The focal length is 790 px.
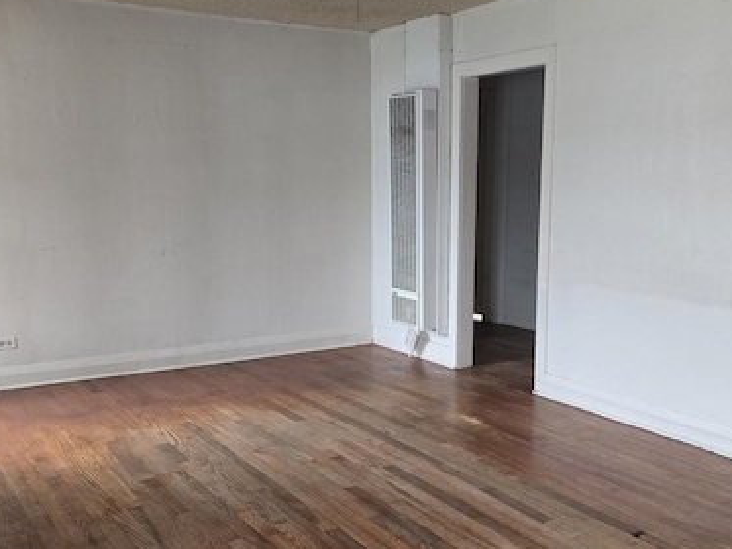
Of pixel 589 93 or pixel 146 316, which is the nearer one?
pixel 589 93

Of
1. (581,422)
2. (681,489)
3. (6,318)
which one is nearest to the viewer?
(681,489)

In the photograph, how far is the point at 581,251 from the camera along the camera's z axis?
16.0 feet

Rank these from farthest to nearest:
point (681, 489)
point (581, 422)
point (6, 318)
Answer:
point (6, 318)
point (581, 422)
point (681, 489)

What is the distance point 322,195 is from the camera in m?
6.65

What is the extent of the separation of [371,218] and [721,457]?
370 cm

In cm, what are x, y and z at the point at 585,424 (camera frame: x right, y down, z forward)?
(131, 89, 459)

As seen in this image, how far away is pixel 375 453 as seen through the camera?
4.14 m

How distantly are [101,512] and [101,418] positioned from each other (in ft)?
4.87

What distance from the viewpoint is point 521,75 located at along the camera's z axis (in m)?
7.58

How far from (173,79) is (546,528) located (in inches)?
168

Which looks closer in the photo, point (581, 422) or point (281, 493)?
point (281, 493)

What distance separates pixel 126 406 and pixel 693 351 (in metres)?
3.45

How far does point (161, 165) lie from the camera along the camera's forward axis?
596cm

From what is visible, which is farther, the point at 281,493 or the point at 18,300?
the point at 18,300

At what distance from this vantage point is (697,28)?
4107mm

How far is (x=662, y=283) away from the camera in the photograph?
4.37 meters

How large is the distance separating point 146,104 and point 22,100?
804 mm

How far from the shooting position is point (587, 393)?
4868 mm

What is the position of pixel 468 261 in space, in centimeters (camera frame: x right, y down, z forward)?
(79, -9, 603)

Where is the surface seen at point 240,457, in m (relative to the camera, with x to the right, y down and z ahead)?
(-0.65, 0.96, 4.12)

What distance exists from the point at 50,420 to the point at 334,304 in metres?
2.63

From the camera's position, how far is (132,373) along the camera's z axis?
19.6 feet
